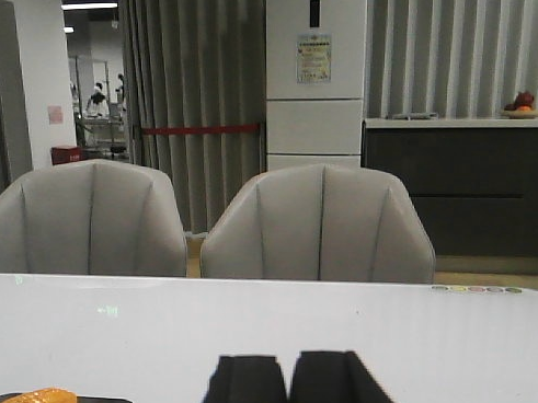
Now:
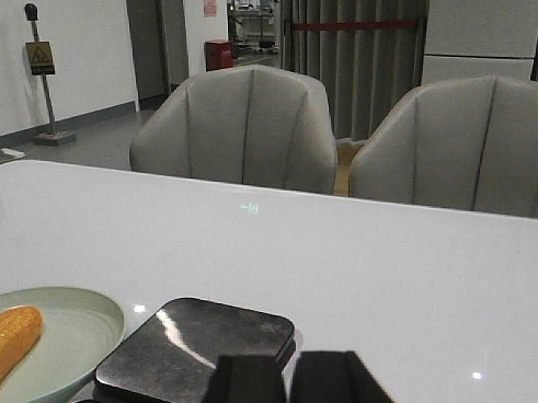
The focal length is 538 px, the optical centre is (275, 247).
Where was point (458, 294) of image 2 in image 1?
hidden
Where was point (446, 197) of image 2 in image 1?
[294, 274]
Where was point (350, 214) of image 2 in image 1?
[199, 293]
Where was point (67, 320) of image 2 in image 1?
out of view
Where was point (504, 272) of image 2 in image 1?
[346, 331]
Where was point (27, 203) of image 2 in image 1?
out of view
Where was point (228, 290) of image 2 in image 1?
[65, 382]
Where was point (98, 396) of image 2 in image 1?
out of view
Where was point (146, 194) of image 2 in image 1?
out of view
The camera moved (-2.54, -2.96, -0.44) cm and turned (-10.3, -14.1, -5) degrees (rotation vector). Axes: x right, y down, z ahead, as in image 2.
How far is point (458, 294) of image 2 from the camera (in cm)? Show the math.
In image 1: hidden, so can't triangulate
Depth by eye ≈ 62.3 cm
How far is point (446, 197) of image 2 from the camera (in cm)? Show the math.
In image 1: (294, 274)
Lens distortion: small
Corrected for the turn = (294, 274) rotated by (10.3, 14.1, 5) degrees = (433, 183)
Disparity in y = 183 - 197 = -14 px
Pixels from centre = 183 - 247 = -64 px
Depth = (focal length × move down - pixels from centre × move ahead) / disparity = (538 × (-2.96) - (-64) × (-0.44)) / (-14) = (-1592.48 - 28.16) / (-14) = -1620.64 / (-14) = 115.8 cm
